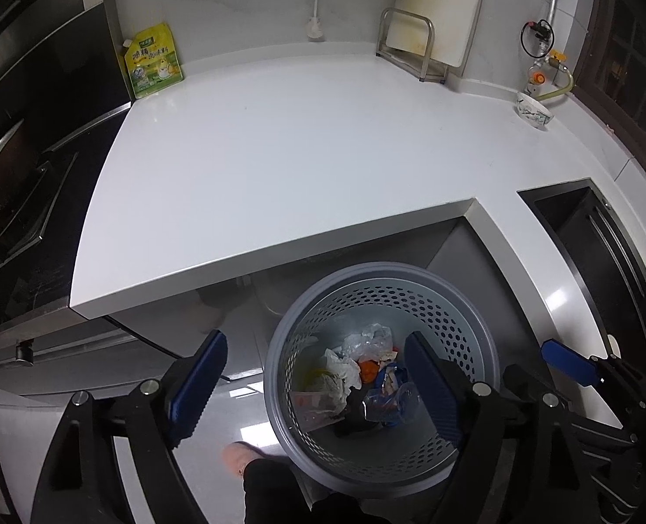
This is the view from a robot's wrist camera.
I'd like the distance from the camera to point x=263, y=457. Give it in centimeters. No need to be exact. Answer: It's about 69 centimeters away.
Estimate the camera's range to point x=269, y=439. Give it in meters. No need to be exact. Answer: The camera is 0.75 meters from point x=269, y=439.
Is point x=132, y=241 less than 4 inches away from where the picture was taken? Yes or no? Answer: No.
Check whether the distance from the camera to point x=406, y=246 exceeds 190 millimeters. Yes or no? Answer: Yes.
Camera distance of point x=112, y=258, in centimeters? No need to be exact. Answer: The depth is 22 centimeters.
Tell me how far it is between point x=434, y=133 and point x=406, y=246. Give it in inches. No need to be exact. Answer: Roughly 7 inches in a straight line.
